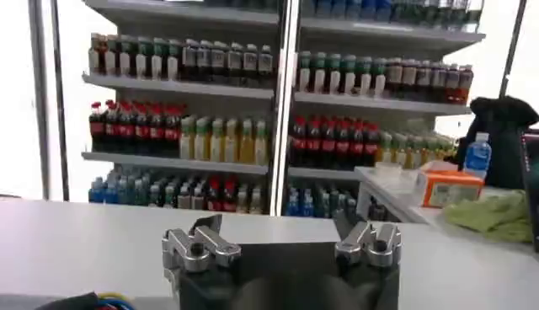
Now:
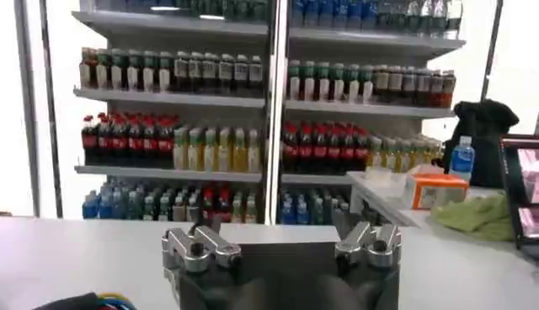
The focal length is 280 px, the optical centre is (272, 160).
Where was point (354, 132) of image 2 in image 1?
[364, 127]
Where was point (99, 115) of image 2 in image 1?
[107, 102]
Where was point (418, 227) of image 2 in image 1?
[428, 224]
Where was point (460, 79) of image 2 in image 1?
[477, 75]
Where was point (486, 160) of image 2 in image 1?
[502, 159]
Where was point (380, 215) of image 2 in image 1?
[388, 211]
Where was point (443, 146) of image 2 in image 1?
[456, 144]
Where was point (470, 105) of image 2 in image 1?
[487, 102]
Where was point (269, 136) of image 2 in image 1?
[276, 128]
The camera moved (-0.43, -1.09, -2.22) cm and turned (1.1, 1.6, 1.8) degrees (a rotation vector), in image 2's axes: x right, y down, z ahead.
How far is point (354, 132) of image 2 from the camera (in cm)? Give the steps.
In image 1: (364, 127)
Lens distortion: small
With the camera's turn undone = (364, 127) rotated by (-1.1, -1.6, -1.8) degrees = (354, 130)
Parallax in y = 130 - 132 = -2 px, too small to triangulate
Depth by eye ≈ 145.1 cm
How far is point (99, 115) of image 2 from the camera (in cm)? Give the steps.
In image 1: (107, 102)
Lens distortion: small
With the camera's turn undone = (107, 102) rotated by (-1.1, -1.6, -1.8) degrees = (95, 112)
Parallax in x = 95 - 99 = -4 px, too small to triangulate
Depth by eye ≈ 140.8 cm
